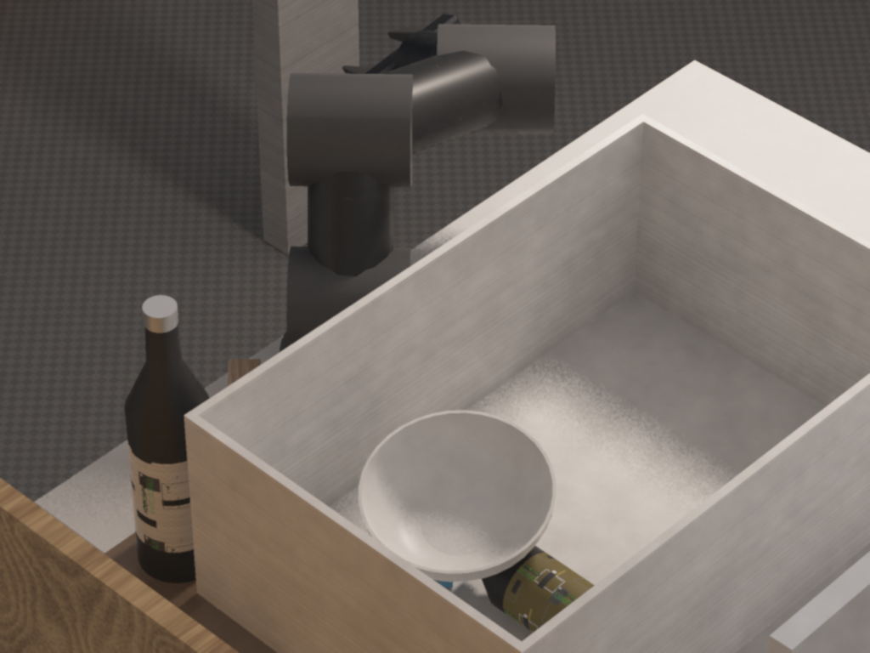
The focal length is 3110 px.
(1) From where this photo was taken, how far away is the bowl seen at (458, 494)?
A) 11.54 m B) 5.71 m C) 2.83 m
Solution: C)
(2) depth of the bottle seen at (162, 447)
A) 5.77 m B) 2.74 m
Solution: B)
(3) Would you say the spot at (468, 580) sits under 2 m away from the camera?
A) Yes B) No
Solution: B)
